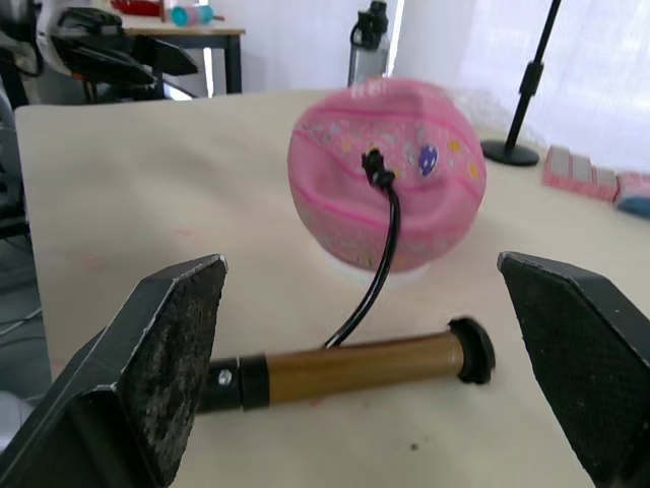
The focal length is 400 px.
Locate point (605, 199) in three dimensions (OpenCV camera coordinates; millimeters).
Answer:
(385, -55, 541)

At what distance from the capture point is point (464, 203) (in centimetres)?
29.9

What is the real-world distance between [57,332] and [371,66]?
29.72 inches

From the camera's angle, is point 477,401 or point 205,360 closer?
point 205,360

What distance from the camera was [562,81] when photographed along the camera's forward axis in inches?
26.68

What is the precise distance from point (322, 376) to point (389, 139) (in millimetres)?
216

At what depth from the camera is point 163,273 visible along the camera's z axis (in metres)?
0.079

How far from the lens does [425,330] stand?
30.9 centimetres

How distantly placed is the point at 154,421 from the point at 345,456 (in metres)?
0.188

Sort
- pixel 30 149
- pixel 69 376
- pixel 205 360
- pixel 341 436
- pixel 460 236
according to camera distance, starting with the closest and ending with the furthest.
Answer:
pixel 69 376 < pixel 205 360 < pixel 341 436 < pixel 460 236 < pixel 30 149

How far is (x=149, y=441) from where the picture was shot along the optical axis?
0.203 ft

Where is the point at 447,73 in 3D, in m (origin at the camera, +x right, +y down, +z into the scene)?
(0.270, -0.368, 0.878)

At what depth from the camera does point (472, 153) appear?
305mm

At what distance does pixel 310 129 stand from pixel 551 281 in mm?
317

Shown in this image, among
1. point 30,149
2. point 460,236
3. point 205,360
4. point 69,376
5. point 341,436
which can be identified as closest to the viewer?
point 69,376

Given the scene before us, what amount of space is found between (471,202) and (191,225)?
0.272m

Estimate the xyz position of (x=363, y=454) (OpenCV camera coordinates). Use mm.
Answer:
(21, 121, 224)

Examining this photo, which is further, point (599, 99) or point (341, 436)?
point (599, 99)

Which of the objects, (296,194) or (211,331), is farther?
(296,194)

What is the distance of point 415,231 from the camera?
0.967 feet

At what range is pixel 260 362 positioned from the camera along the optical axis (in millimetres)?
232

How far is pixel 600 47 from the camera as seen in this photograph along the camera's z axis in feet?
2.036

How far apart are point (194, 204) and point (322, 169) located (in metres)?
0.176
